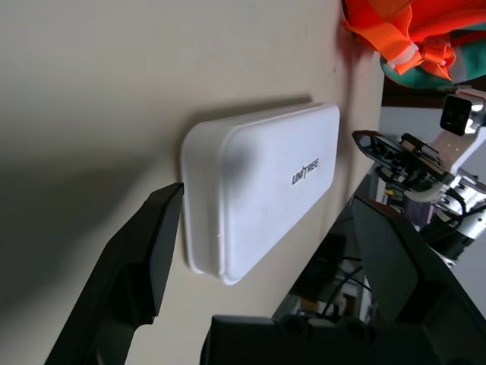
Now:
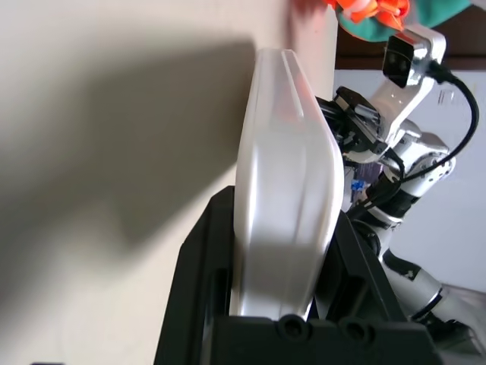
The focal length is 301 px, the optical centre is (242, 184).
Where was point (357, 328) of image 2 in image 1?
on the gripper
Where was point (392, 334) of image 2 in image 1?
on the gripper
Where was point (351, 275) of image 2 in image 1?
on the gripper
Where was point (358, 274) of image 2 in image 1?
on the gripper
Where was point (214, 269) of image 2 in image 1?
on the gripper
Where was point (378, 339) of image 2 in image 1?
on the gripper
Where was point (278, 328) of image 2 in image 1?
on the gripper
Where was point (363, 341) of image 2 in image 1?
on the gripper
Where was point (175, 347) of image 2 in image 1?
on the gripper
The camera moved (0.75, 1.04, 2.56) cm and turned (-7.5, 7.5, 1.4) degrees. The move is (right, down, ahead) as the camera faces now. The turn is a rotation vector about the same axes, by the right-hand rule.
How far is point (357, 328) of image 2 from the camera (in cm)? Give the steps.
Match in image 1: it moves with the camera, so can't triangulate
Depth: about 6.3 cm
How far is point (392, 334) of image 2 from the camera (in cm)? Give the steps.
Match in image 1: it moves with the camera, so can't triangulate
Depth: about 6.2 cm
